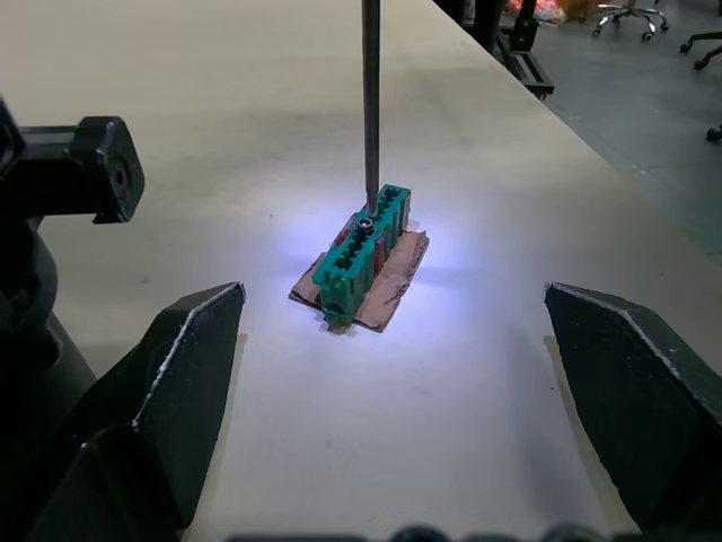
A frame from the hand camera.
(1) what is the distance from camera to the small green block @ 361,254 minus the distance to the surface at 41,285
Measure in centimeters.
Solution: roughly 4.9 cm
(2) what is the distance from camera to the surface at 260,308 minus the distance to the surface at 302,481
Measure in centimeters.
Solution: roughly 3.2 cm
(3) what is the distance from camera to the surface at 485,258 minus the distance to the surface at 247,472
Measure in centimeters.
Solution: roughly 4.9 cm
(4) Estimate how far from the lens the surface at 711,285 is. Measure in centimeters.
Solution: roughly 12.6 cm
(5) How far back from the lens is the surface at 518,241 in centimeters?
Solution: roughly 14.2 cm
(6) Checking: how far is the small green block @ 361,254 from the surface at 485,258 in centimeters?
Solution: roughly 4.6 cm
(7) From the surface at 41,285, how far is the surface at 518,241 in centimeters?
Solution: roughly 12.6 cm
